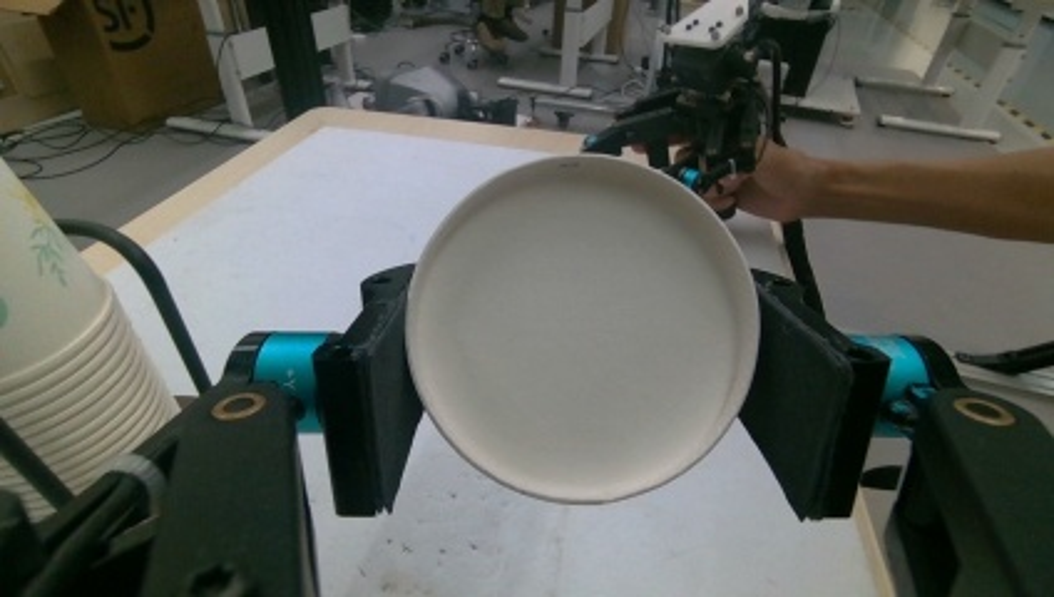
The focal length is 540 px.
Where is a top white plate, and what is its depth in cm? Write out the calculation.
Pixel: (582, 314)
Edges: (408, 328), (756, 328)
Apparent size = 756 − 408 = 348 px
Physical size ≈ 5.7 cm
Distance from the camera = focal length × physical size ÷ apparent size = 540 × 5.7 ÷ 348 = 8.8 cm
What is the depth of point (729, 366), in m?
0.09
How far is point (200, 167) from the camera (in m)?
1.92
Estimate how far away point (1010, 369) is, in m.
1.20
